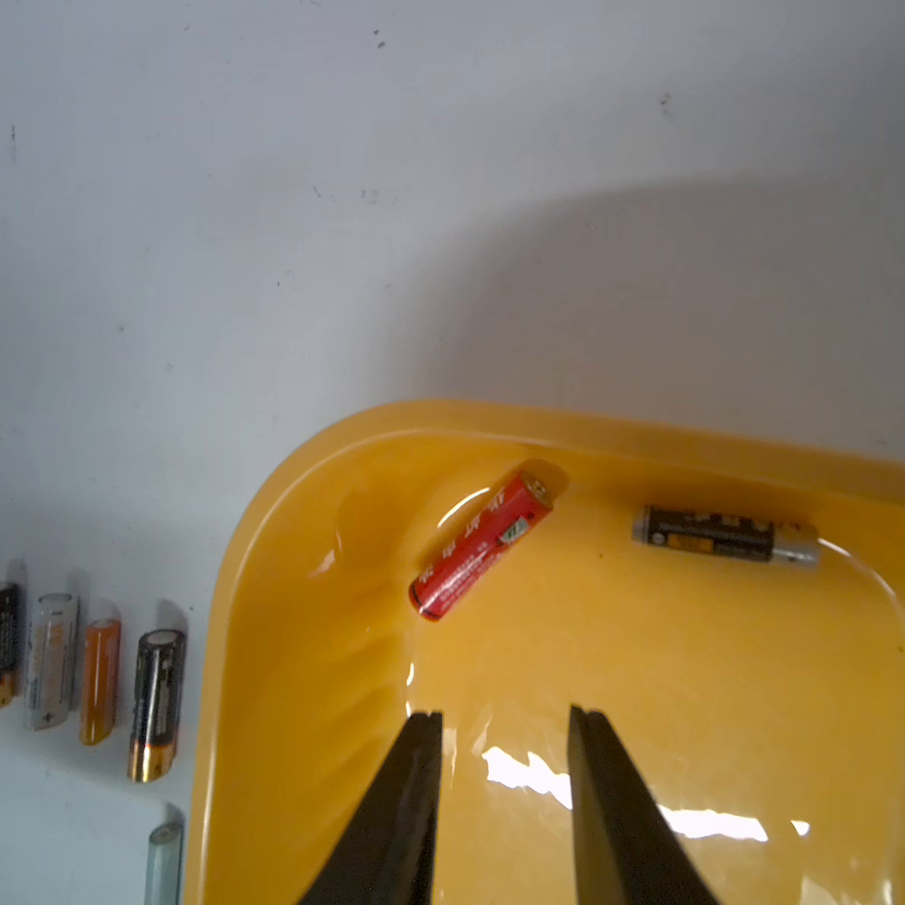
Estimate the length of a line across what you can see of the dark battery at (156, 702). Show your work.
Real size ≈ 5.2 cm
Opposite edges: (151, 781), (162, 629)
Apparent size = √((162 - 151)² + (781 - 629)²) = 152 px
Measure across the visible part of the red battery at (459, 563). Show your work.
Real size ≈ 4.8 cm
Opposite edges: (415, 607), (541, 483)
Apparent size = √((541 - 415)² + (607 - 483)²) = 177 px
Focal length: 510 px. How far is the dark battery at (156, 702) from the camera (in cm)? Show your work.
Depth = focal length × real size / apparent size = 510 × 5.2 / 152 = 17.4 cm
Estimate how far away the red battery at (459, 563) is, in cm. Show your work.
Depth = focal length × real size / apparent size = 510 × 4.8 / 177 = 13.8 cm
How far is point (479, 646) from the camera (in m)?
0.149
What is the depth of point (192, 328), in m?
0.182
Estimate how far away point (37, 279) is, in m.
0.205
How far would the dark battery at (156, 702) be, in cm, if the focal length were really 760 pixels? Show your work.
Depth = focal length × real size / apparent size = 760 × 5.2 / 152 = 26.0 cm
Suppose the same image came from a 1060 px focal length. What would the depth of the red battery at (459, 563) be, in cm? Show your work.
Depth = focal length × real size / apparent size = 1060 × 4.8 / 177 = 28.7 cm
